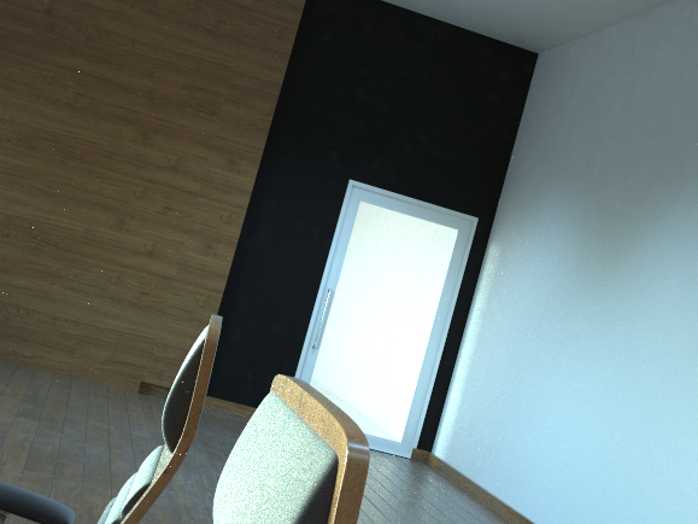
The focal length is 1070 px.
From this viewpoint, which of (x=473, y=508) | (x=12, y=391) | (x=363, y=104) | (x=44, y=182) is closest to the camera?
(x=12, y=391)

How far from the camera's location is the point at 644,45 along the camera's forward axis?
294 inches

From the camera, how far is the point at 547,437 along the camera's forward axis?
7279 mm

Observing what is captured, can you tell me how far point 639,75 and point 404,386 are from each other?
3.38m

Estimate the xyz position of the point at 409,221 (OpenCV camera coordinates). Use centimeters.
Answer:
(52, -35, 923)

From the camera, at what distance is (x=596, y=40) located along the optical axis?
8.30 meters

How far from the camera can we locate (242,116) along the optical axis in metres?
8.74

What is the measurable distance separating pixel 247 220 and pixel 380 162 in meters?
1.25

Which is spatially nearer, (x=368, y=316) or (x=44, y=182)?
(x=44, y=182)

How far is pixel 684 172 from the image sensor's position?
6489 millimetres

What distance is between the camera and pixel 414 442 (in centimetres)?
926

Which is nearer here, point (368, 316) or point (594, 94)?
point (594, 94)

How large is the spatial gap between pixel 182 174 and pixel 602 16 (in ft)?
11.5

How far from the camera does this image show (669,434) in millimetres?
5898

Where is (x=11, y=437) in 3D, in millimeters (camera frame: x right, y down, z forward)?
(-1811, 940, 5721)

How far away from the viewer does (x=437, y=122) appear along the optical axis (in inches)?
363

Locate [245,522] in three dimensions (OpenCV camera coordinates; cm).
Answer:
(-9, 24, 98)

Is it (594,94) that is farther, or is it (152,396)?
(152,396)

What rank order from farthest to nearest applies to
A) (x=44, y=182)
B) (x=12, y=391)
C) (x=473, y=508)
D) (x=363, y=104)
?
1. (x=363, y=104)
2. (x=44, y=182)
3. (x=473, y=508)
4. (x=12, y=391)

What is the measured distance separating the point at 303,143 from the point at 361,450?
822 centimetres

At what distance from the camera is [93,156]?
8.48 meters

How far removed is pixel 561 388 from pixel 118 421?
9.77ft

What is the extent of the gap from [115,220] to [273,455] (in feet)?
25.5
